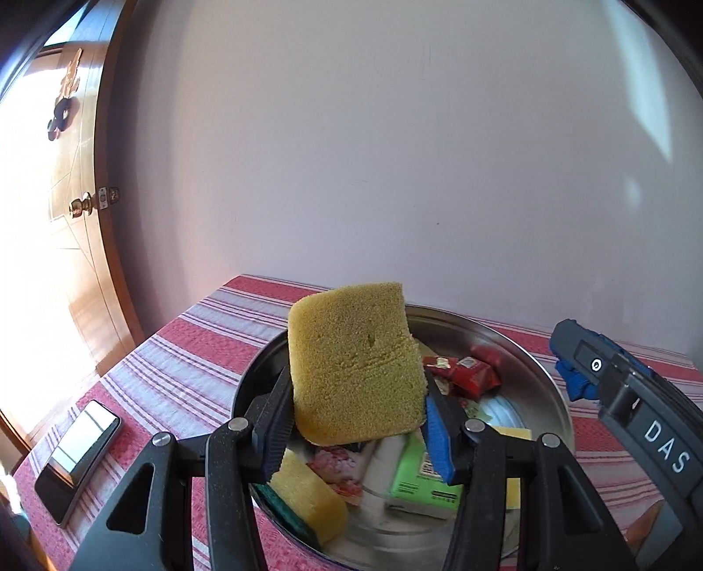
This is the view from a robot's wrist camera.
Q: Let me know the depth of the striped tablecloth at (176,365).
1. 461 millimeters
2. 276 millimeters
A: 2.
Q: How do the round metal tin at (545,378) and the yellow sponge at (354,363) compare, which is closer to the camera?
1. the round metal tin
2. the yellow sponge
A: 2.
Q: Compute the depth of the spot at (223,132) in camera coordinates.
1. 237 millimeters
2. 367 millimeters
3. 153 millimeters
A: 2.
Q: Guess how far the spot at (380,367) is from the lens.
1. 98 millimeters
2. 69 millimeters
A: 1.
